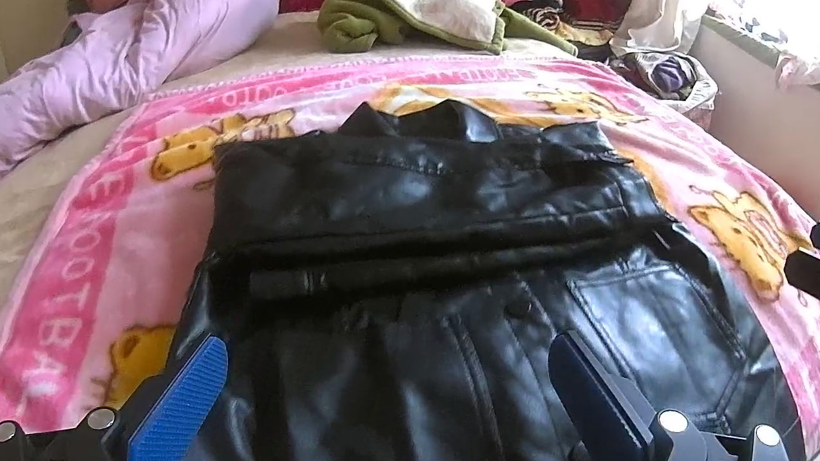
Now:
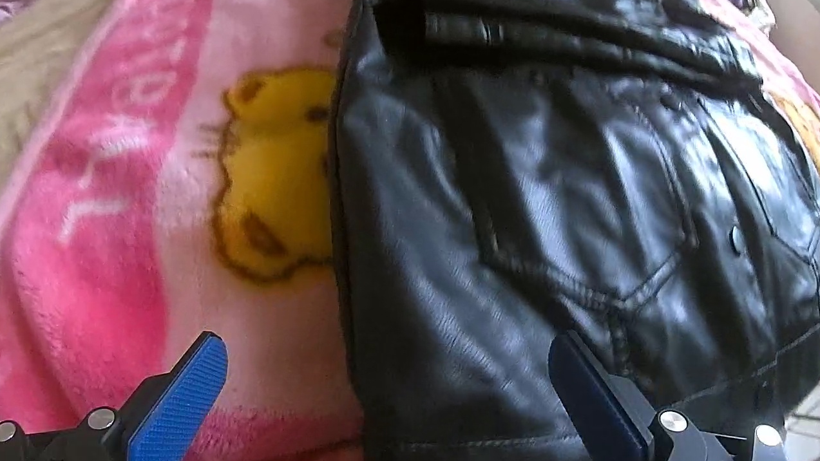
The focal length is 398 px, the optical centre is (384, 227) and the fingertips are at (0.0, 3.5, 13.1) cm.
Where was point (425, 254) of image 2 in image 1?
out of view
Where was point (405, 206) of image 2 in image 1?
out of view
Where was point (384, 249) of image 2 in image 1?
out of view
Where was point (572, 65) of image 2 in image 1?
[405, 293]
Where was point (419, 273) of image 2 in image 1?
out of view
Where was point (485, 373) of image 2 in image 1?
out of view
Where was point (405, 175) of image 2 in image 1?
[205, 449]
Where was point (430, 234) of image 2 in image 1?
out of view
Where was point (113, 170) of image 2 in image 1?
[36, 407]
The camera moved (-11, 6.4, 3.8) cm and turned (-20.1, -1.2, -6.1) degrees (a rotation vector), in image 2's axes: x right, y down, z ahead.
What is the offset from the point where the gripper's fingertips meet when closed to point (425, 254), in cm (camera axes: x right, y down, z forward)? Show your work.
Same point in image 1: out of view, so can't triangulate
Estimated depth ≈ 14.5 cm
Right of the camera = (x − centre x) × depth / focal length = (425 − 384) × 14.5 / 398 = 1.5 cm
Down from the camera = (y − centre y) × depth / focal length = (254 − 227) × 14.5 / 398 = 1.0 cm
Offset = (right, down, depth) − fingertips = (1.5, 1.0, 14.5) − (0.0, 3.5, 13.1) = (1.5, -2.5, 1.4) cm
Between the fingers? no
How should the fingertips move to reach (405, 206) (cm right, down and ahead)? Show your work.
Same point in image 1: out of view, so can't triangulate
Estimated depth ≈ 15.5 cm
Right of the camera = (x − centre x) × depth / focal length = (405 − 384) × 15.5 / 398 = 0.8 cm
Down from the camera = (y − centre y) × depth / focal length = (206 − 227) × 15.5 / 398 = -0.8 cm
Offset = (right, down, depth) − fingertips = (0.8, -0.8, 15.5) − (0.0, 3.5, 13.1) = (0.8, -4.3, 2.4) cm
Between the fingers? no
